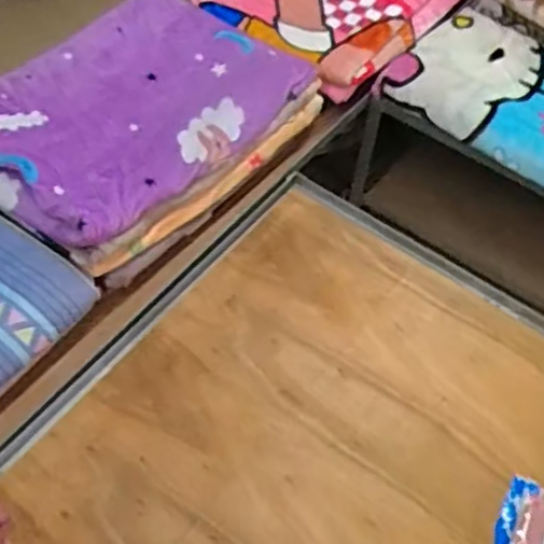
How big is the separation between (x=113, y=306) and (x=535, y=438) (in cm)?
78.2

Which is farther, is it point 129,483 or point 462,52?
point 462,52

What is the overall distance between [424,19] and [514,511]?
1.142 m

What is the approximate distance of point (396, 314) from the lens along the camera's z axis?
1359mm

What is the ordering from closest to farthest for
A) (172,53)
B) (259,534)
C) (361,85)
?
(259,534)
(172,53)
(361,85)

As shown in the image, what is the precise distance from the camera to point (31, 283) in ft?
3.861

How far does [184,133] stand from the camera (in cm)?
131.5

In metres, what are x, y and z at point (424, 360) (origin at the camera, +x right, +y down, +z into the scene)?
(0.285, 0.164, 1.309)

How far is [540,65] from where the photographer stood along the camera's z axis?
165.4cm

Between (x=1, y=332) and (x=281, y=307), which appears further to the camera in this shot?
(x=281, y=307)

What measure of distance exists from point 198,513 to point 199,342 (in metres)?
0.294

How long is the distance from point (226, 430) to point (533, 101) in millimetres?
1018

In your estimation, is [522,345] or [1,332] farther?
[522,345]

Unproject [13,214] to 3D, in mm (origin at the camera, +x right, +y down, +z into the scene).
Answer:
(-448, -99, 1213)

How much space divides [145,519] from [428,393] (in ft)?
1.748

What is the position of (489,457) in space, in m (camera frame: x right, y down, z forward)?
(0.377, 0.320, 1.223)

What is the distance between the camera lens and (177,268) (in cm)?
132.7

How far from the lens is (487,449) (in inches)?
48.49

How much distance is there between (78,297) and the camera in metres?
1.197

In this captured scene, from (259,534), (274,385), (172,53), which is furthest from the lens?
(172,53)

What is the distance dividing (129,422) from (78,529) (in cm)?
18.2

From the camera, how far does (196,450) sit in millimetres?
1185

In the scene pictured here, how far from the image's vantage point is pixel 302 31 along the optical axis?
1.607 m
